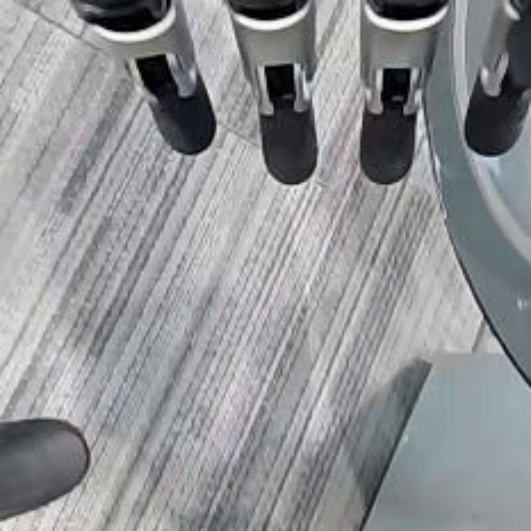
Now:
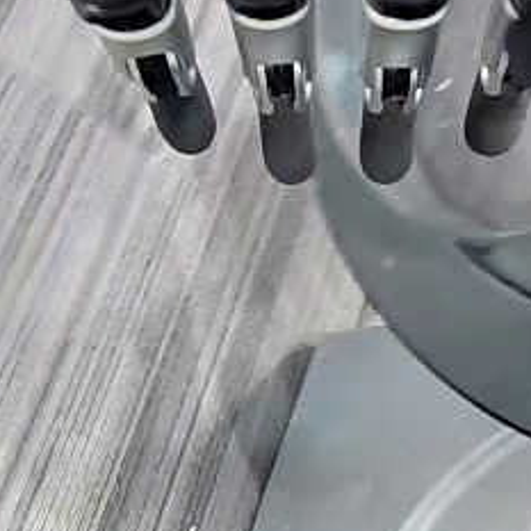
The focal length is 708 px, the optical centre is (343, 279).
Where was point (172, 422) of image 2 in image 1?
[283, 431]
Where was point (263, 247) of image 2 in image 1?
[381, 259]
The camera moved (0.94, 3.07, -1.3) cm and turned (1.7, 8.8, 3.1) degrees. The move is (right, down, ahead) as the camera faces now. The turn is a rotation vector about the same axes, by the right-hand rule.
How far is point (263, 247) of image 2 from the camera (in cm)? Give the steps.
In image 1: (381, 259)
Lens distortion: small
Without the rotation = (381, 259) rotated by (-1.7, -8.8, -3.1) degrees = (271, 281)
Shift in y = 281 - 247 = 34 px
Pixels from centre = 281 - 279 = 2 px
Depth = (focal length * move down - pixels from centre * move ahead) / shift = (708 * 3.07 - 2 * (-1.3)) / 34 = (2173.56 - (-2.6)) / 34 = 2176.16 / 34 = 64.0 cm
